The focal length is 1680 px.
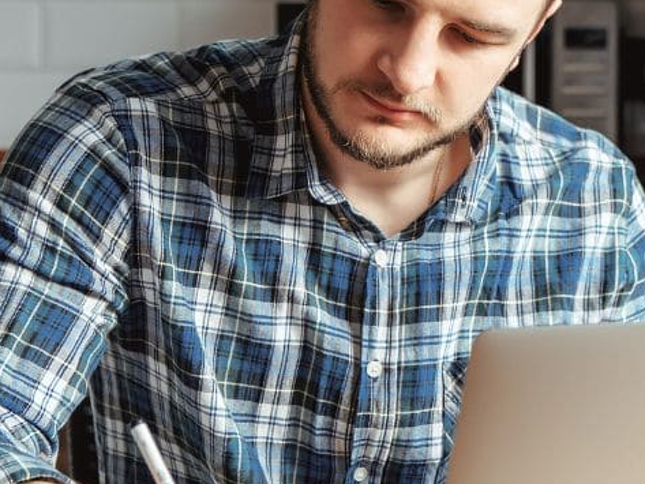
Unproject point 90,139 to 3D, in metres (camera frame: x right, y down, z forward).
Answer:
(-0.20, -0.09, 1.48)

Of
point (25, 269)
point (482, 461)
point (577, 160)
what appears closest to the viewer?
point (482, 461)

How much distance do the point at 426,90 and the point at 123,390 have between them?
0.41 metres

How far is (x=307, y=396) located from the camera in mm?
1500

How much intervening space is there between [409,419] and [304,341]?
116 millimetres

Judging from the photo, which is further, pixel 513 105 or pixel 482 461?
pixel 513 105

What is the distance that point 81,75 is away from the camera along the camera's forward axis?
1570mm

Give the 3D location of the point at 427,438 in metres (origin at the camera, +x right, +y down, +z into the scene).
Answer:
(0.09, 0.18, 1.51)

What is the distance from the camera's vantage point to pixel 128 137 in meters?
1.49

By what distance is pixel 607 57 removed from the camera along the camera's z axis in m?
2.64

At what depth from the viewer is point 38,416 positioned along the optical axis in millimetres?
1336

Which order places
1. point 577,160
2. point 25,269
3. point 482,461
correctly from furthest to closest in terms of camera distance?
point 577,160, point 25,269, point 482,461

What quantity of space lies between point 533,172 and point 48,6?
1.55 m

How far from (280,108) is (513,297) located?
0.28 meters

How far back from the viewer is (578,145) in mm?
1667

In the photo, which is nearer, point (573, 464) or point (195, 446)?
point (573, 464)

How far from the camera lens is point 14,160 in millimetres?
1460

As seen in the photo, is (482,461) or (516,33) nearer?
(482,461)

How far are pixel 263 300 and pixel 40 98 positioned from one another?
1.56 meters

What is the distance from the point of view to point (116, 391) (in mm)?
1554

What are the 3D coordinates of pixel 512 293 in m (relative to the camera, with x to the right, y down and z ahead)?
(0.18, 0.05, 1.57)

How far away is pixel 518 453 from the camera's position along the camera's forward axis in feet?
2.96

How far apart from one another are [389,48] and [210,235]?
0.83ft
